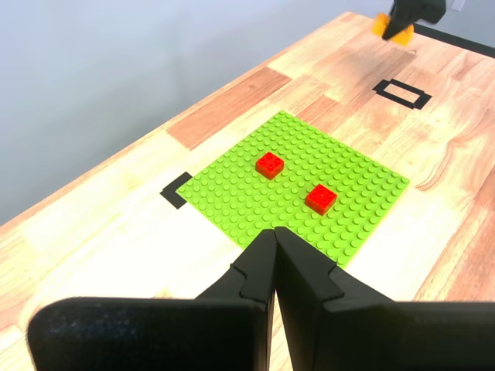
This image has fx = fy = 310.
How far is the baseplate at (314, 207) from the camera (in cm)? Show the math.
Real size ≈ 25.3 cm
Endpoints: (221, 156), (367, 236)
Apparent size = √((367 − 221)² + (236 − 156)²) = 166 px
Distance = focal length × real size ÷ apparent size = 310 × 25.3 ÷ 166 = 47.2 cm
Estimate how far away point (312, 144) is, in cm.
51.9
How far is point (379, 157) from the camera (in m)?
0.495
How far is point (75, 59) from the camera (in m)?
0.880
